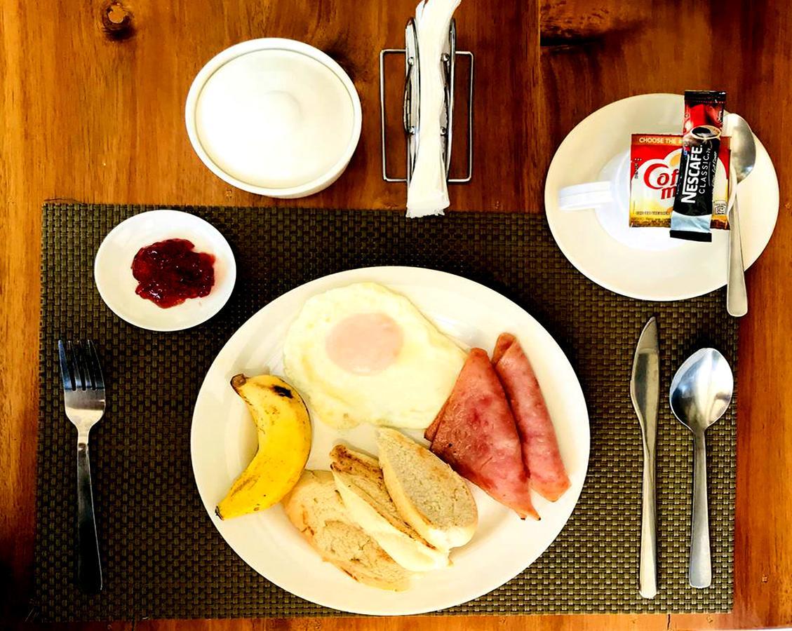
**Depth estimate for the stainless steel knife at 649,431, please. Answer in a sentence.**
From the viewpoint of this photo, the stainless steel knife at 649,431 is 0.695 meters away.

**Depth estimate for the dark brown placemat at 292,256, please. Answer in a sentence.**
From the viewpoint of this photo, the dark brown placemat at 292,256 is 0.700 meters away.

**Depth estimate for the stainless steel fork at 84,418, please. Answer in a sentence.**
From the viewpoint of this photo, the stainless steel fork at 84,418 is 0.689 meters away.

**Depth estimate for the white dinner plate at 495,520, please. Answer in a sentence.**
From the viewpoint of this photo, the white dinner plate at 495,520 is 0.691 meters away.

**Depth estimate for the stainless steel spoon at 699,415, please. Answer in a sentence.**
From the viewpoint of this photo, the stainless steel spoon at 699,415 is 0.694 meters away.

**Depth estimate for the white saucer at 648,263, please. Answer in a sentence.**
From the viewpoint of this photo, the white saucer at 648,263 is 0.685 meters away.

